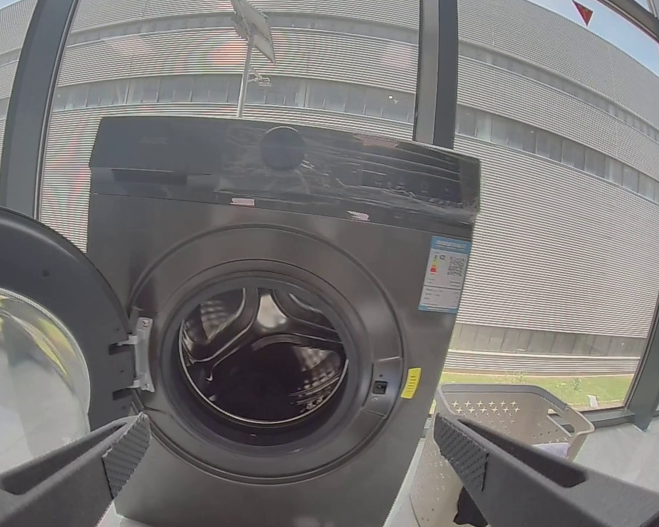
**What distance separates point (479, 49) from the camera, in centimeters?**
Around 92.5 cm.

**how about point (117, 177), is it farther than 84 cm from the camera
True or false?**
false

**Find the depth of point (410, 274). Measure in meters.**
Point (410, 274) sits about 0.437 m away.

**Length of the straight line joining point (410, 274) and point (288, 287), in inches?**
About 6.8 in, straight-line.

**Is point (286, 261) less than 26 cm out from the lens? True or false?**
false

